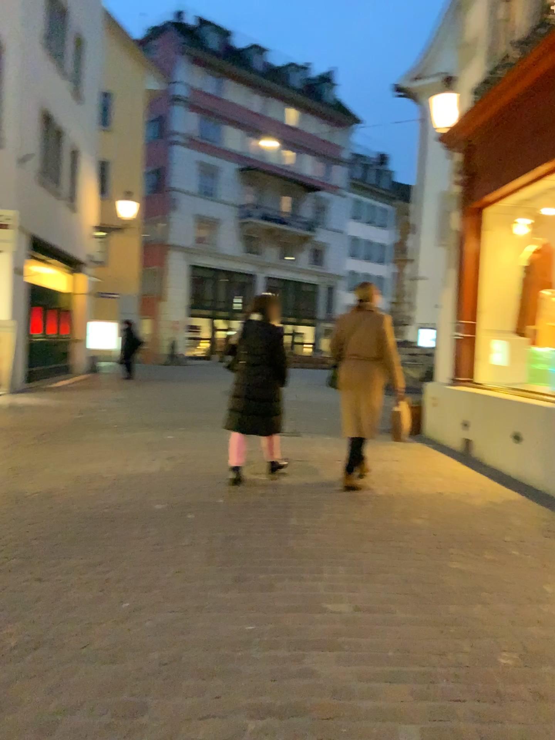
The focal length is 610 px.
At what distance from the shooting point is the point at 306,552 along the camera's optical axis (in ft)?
11.3

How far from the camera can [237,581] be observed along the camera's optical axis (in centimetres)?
304

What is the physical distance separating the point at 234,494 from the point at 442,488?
1.65 m

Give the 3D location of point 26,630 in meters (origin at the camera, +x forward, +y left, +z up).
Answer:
(2.52, 1.03, -1.10)

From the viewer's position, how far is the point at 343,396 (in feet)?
16.2

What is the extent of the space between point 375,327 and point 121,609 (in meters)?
3.00

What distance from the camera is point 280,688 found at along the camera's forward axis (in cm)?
212

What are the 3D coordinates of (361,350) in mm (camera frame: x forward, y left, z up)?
(4910, -679, 97)

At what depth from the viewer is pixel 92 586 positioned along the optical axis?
296 centimetres

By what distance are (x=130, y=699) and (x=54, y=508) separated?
7.86 feet

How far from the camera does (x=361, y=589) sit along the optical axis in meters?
2.93

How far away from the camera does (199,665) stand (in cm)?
227

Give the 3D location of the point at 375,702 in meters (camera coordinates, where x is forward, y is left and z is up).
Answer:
(2.04, -0.33, -1.13)

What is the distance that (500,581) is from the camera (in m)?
3.02

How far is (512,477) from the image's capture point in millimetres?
4930

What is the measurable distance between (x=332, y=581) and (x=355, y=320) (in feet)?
7.94

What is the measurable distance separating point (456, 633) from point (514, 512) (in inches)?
77.0
